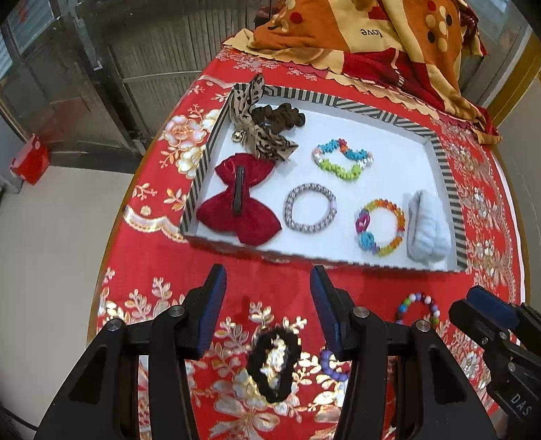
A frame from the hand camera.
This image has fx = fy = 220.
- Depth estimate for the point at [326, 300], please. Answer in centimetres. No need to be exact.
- about 9 centimetres
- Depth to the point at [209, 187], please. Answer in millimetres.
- about 238 millimetres
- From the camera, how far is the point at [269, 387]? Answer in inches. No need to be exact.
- about 6 inches
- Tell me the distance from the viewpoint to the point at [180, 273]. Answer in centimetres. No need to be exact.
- about 20 centimetres
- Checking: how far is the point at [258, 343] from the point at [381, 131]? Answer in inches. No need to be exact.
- about 13 inches
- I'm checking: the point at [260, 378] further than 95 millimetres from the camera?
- yep
